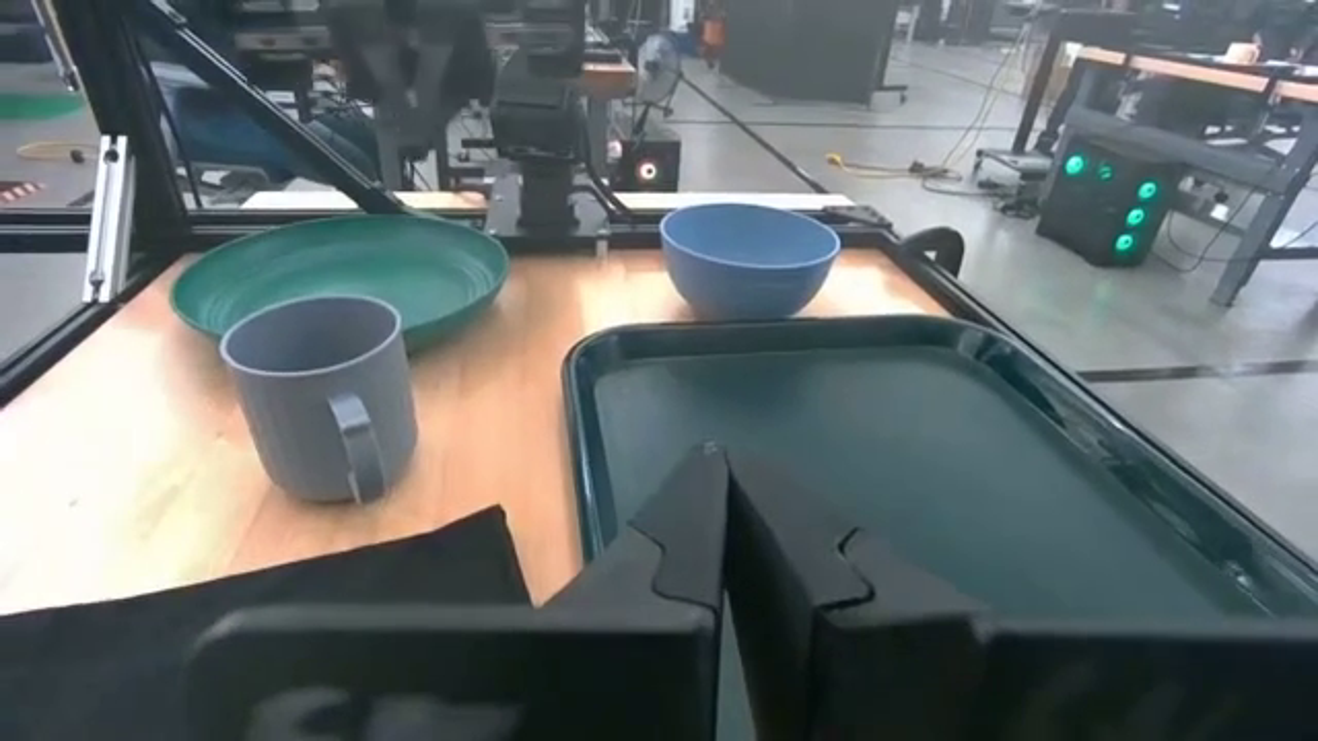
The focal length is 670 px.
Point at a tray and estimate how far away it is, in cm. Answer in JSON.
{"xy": [962, 451], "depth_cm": 42.9}
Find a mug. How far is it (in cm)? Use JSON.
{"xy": [314, 353], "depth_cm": 37.9}
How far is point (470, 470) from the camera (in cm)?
39.0
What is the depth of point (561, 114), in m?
0.613
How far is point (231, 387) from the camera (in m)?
0.448
